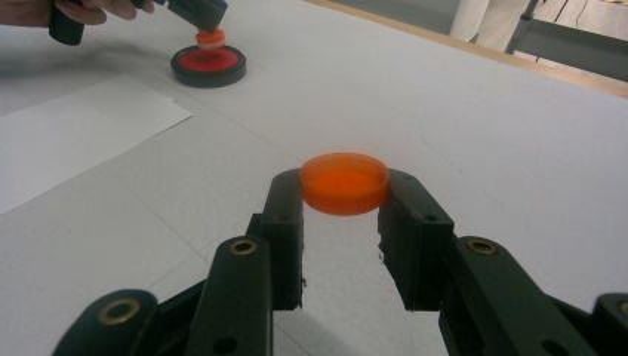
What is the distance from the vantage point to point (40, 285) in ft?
0.489

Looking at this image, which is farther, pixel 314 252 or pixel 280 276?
pixel 314 252

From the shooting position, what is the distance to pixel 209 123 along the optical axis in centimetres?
24.9

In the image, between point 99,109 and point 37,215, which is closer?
point 37,215

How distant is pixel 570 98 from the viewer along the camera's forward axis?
31.6 centimetres

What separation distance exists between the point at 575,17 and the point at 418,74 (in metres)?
2.095

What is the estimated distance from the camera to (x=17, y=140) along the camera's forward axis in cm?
22.1

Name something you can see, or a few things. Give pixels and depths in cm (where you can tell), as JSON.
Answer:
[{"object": "flat orange round cap", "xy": [344, 178]}, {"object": "stamp", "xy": [209, 37], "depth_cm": 28.4}]

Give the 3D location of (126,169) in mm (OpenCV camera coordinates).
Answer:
(-121, -5, 207)

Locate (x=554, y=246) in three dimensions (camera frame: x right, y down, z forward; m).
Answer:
(0.138, 0.040, 0.183)

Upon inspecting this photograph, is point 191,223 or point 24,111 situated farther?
point 24,111

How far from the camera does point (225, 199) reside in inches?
7.65

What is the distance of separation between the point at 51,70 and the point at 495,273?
0.377 m

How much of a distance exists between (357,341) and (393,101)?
214 mm

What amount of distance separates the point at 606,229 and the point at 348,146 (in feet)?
0.551

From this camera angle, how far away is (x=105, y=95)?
26.9cm

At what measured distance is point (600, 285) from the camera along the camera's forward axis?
16.7 centimetres

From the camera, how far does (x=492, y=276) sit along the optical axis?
0.059 meters
